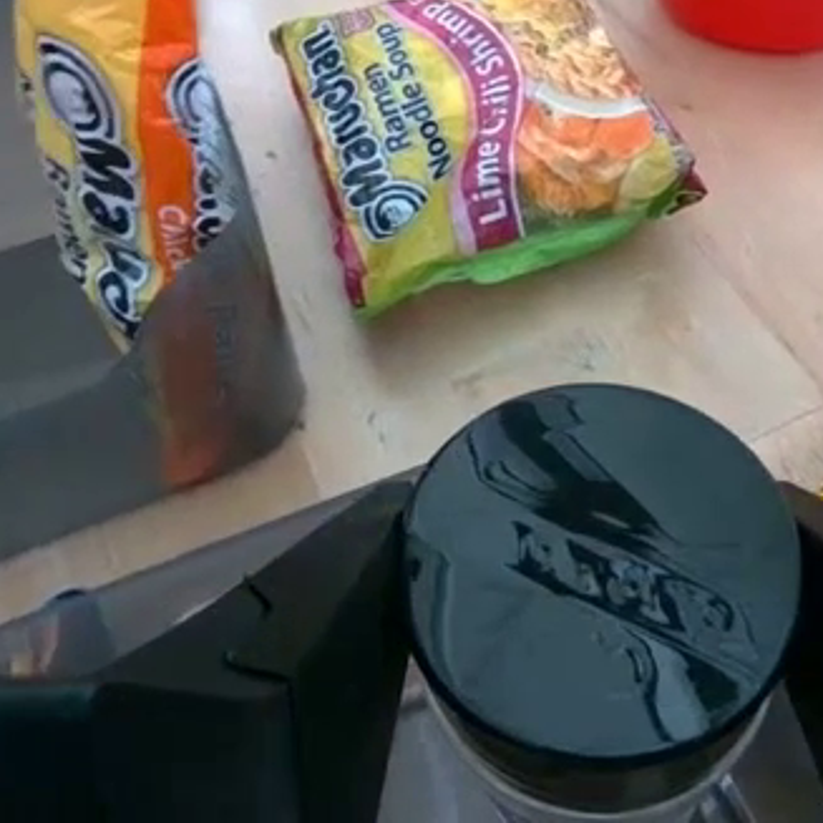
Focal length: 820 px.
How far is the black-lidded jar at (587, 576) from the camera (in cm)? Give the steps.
True size: about 4.1 cm
Endpoints: (406, 576), (801, 576)
Size in pixels = 801 - 406 = 395 px
Distance from the camera = focal length * true size / size in pixels = 820 * 4.1 / 395 = 8.5 cm
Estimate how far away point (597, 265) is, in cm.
26.7
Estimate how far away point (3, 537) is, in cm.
21.0
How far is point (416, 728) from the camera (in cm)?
18.4
